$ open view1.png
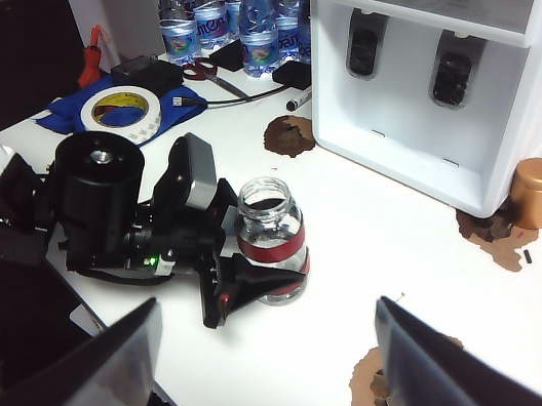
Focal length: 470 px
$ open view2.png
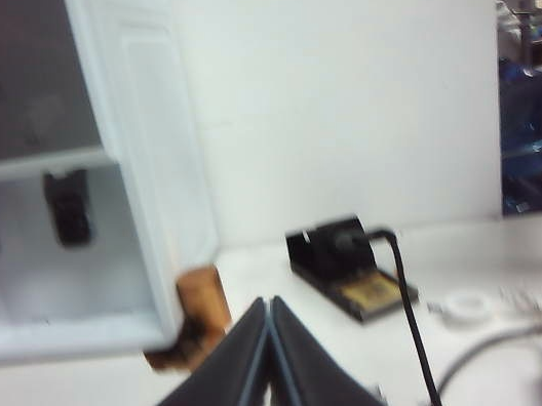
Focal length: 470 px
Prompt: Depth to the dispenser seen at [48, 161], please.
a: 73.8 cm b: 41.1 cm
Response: b: 41.1 cm

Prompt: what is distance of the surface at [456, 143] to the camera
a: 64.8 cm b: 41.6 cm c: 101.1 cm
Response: a: 64.8 cm

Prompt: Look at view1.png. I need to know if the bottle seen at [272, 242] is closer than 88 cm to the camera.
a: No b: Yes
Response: b: Yes

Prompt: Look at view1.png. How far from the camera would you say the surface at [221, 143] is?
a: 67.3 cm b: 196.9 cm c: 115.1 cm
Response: a: 67.3 cm

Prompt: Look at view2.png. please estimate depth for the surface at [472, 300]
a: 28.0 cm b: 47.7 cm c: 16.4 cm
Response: b: 47.7 cm

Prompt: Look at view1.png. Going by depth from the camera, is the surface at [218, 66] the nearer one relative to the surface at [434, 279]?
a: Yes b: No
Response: b: No

